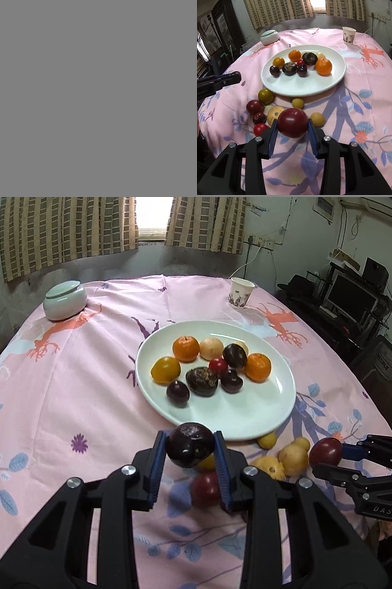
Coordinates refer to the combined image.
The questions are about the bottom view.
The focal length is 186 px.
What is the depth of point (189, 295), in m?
0.522
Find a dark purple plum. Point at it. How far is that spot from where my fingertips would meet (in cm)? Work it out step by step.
Where the fingertips would meet: pixel (188, 436), depth ≈ 13.1 cm
Dark purple plum: pixel (190, 446), depth ≈ 11.2 cm
Ahead = object depth − fingertip depth = 11.2 − 13.1 = -1.9 cm
Right of the fingertips ≈ 0.1 cm
Down from the fingertips ≈ 0.1 cm
Straight-line distance = √(ahead² + right² + down²) = √((-1.9)² + 0.1² + 0.1²) = 1.9 cm
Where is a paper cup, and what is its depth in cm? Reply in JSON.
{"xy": [241, 292], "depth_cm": 45.9}
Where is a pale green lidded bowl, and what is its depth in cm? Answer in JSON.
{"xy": [66, 300], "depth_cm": 37.0}
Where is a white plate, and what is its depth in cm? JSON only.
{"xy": [249, 420], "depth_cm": 24.8}
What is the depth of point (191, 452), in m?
0.111
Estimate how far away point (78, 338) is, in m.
0.343
